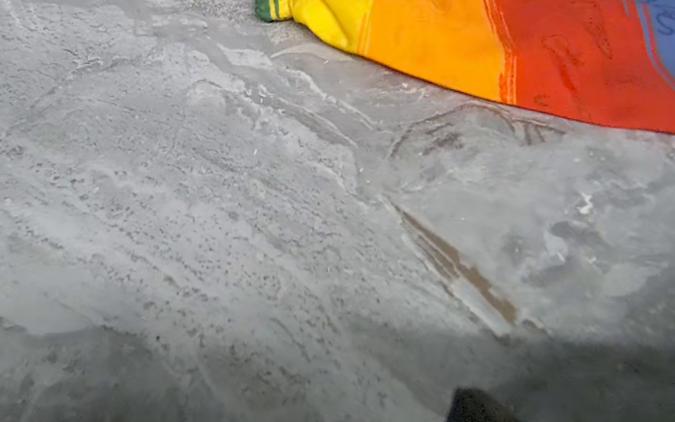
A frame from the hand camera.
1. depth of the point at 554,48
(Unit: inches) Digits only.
9.0
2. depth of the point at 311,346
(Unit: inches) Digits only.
6.4
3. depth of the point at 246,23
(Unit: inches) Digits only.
9.7
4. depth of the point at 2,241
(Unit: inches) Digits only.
6.8
